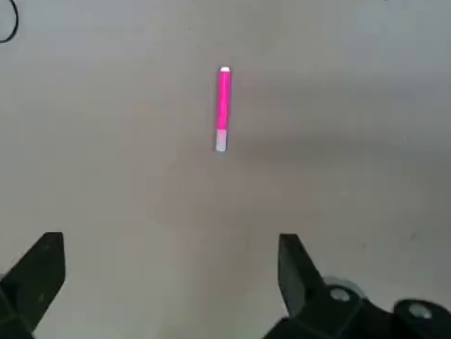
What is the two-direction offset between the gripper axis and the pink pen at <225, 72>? Right by 5.1 cm / up by 7.2 cm.
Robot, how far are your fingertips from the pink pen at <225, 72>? Around 43.0 cm.
